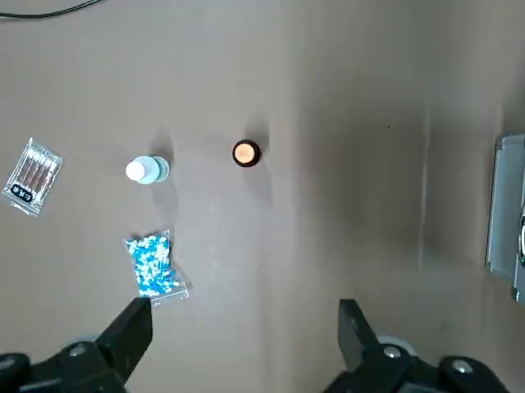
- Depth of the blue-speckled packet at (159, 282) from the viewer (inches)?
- 23.6 in, roughly.
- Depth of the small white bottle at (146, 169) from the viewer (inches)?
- 19.6 in, roughly.
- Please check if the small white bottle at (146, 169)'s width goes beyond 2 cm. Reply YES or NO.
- YES
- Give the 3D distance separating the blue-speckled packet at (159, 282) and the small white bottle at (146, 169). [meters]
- It's about 0.229 m.
